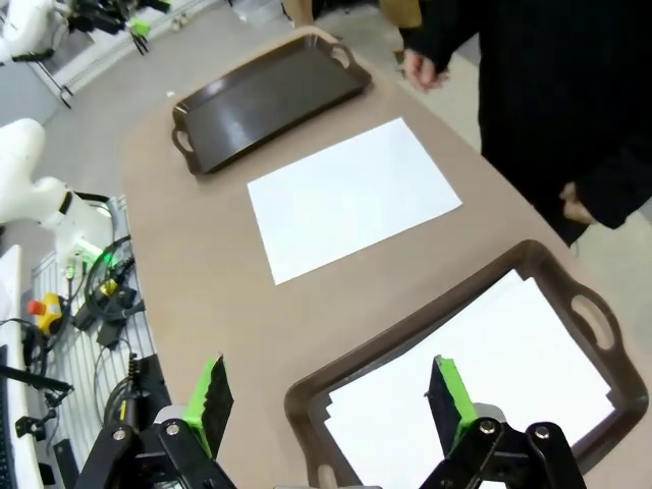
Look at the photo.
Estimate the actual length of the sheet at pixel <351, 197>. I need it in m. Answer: 0.296 m
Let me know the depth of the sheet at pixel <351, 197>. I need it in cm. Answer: 56.1 cm
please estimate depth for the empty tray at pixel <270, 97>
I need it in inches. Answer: 28.5 in
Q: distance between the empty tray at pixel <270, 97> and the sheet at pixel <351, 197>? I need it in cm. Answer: 33.3 cm
